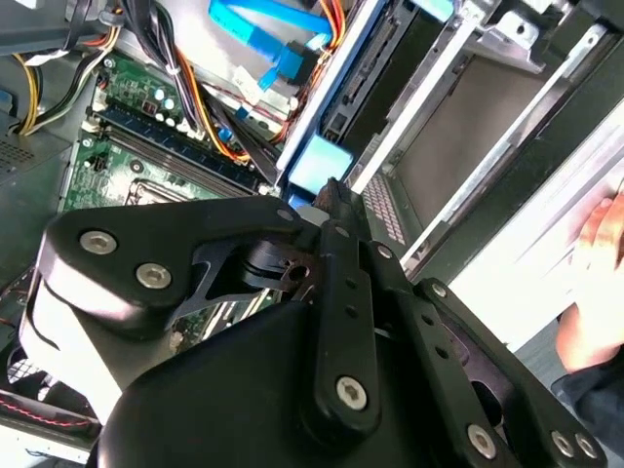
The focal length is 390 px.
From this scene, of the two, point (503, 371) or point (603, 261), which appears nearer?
point (503, 371)

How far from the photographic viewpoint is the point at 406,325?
93 millimetres

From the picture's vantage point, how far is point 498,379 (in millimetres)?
99

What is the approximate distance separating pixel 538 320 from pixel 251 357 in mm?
465

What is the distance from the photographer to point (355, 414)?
0.06 metres

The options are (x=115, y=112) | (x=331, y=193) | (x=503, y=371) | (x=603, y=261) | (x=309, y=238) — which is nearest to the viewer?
(x=503, y=371)

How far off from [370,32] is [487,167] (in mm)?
79

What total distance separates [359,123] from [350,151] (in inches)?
0.54

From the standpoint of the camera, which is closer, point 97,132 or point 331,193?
point 331,193

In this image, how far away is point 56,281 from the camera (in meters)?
0.07

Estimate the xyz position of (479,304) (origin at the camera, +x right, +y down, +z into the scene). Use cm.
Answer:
(18.8, 8.2, 43.0)

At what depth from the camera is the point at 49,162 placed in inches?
12.30

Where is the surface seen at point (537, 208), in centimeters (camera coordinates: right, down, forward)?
(21.8, -2.2, 36.8)

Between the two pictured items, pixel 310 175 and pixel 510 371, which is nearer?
pixel 510 371

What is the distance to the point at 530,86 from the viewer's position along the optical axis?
7.55 inches

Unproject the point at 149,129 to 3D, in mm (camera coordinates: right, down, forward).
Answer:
(-127, -80, 304)

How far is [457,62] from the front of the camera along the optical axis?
0.30m

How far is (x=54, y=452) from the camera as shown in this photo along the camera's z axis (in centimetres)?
28.7

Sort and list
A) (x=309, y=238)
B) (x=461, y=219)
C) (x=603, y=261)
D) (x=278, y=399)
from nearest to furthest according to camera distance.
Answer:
(x=278, y=399)
(x=309, y=238)
(x=461, y=219)
(x=603, y=261)

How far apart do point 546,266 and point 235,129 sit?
0.34 meters

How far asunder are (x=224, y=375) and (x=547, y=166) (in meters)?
0.16

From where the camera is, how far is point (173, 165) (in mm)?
329

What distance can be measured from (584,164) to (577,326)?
19.9cm
